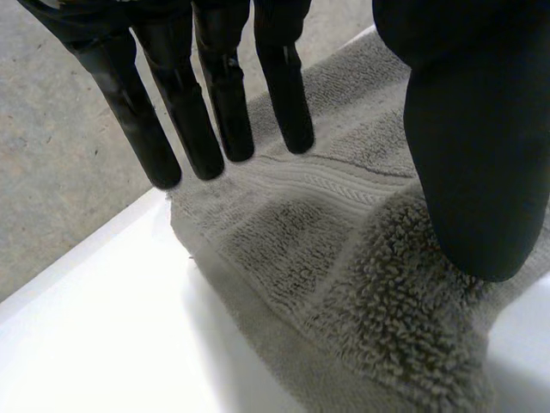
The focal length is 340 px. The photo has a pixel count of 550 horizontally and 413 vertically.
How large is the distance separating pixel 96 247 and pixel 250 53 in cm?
44.2

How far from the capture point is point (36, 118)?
0.503m

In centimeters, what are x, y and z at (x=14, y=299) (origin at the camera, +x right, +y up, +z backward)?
(-37.7, -13.0, -48.2)

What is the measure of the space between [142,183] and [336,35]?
51.7cm

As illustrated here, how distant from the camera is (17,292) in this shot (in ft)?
1.629

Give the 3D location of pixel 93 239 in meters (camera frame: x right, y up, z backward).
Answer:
(-0.285, -0.047, -0.523)

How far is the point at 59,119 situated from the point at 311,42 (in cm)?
49.9

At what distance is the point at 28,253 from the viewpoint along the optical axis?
52.2 cm

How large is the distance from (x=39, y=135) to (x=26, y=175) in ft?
0.209

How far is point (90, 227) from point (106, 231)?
56mm

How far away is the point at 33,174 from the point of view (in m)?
0.511

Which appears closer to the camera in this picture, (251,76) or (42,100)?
(42,100)

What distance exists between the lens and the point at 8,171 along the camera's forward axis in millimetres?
496

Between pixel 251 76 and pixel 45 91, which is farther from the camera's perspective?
pixel 251 76

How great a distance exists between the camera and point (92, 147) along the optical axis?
0.543 metres

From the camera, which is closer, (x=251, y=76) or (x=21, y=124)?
(x=21, y=124)

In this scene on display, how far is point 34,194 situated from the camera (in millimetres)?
515

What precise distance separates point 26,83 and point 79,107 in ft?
0.236

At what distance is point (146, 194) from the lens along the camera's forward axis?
0.578m

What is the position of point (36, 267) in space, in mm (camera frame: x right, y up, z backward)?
(-379, -92, -529)

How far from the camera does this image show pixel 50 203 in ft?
1.728
